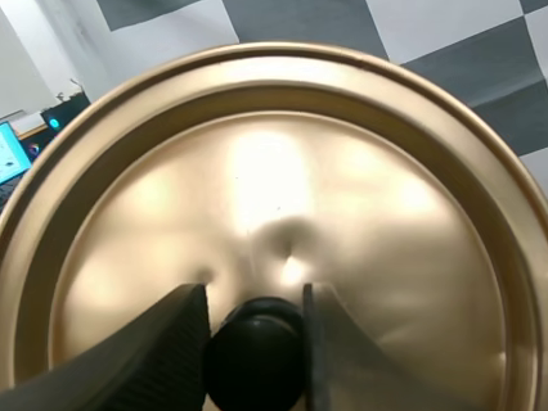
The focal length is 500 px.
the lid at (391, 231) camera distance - 15 cm.
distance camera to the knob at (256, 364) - 12 cm.
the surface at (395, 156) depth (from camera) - 15 cm.
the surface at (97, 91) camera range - 65 cm.
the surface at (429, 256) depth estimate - 15 cm.
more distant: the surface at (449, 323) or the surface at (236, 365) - The surface at (449, 323).
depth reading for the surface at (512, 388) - 14 cm.
